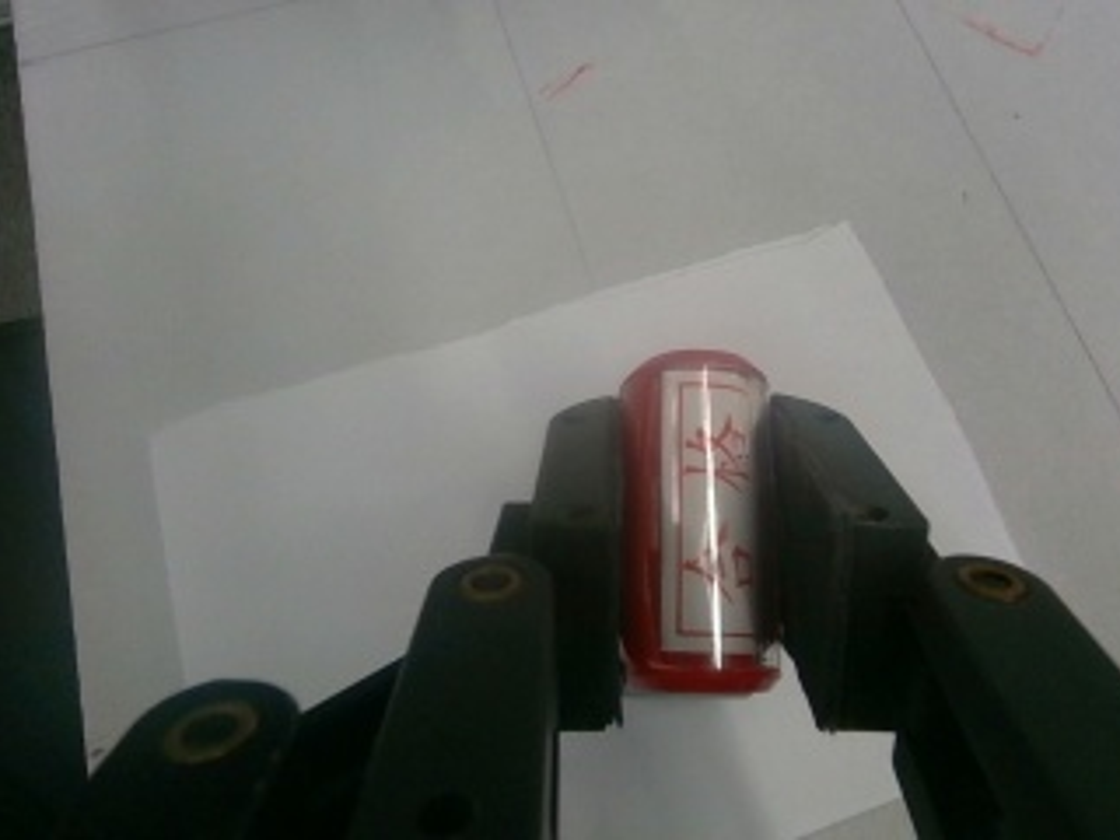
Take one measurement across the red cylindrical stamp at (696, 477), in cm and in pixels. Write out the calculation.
True span ~ 4.0 cm
Endpoints: (695, 351), (700, 690)
Apparent span = sqrt((700 - 695)**2 + (690 - 351)**2) = 339 px
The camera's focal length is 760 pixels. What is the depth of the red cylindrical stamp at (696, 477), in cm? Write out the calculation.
Distance from the camera = focal length * true span / apparent span = 760 * 4.0 / 339 = 9.0 cm
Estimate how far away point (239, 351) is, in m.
0.148
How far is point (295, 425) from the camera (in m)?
0.143
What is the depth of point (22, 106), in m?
0.164
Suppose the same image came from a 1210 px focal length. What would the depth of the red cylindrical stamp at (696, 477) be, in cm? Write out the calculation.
Distance from the camera = focal length * true span / apparent span = 1210 * 4.0 / 339 = 14.3 cm
